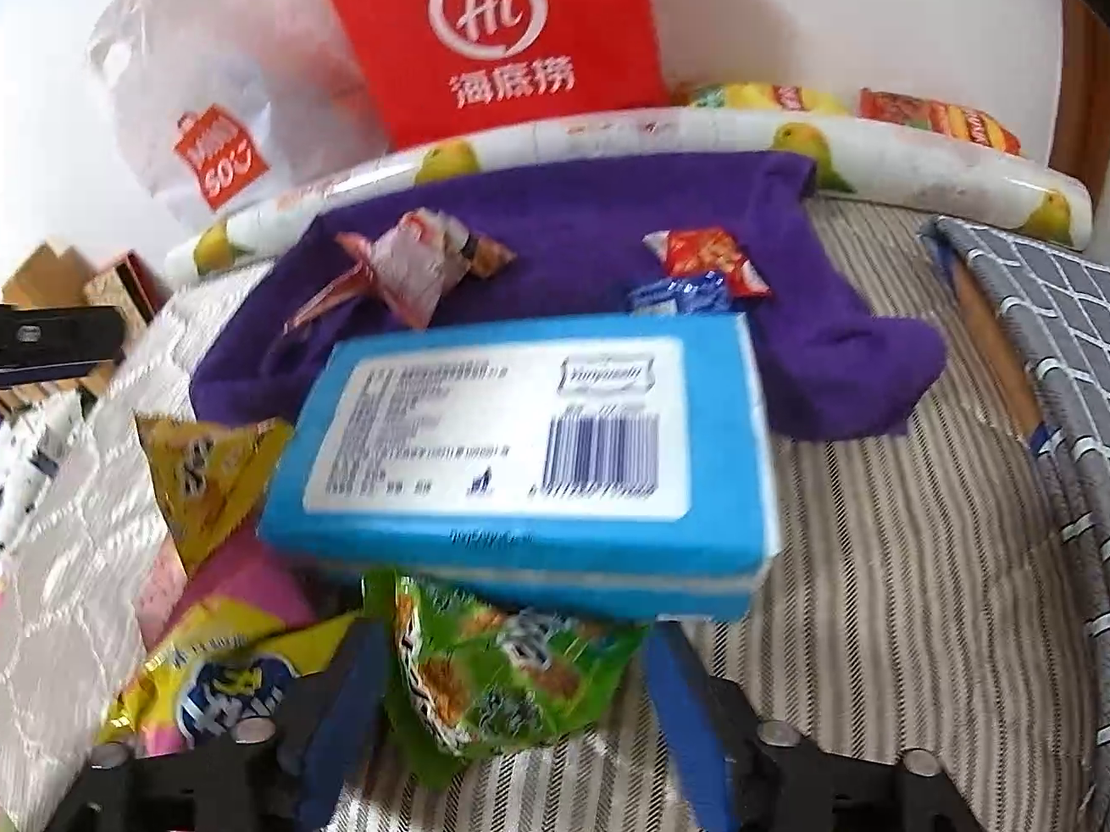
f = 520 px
Prompt: What's the minimum gripper opening that fits around the blue box (m)? Round it. Leave out the unit.
Response: 0.09

Prompt: closest to cam between the yellow bag and the green snack packet?
Response: green snack packet

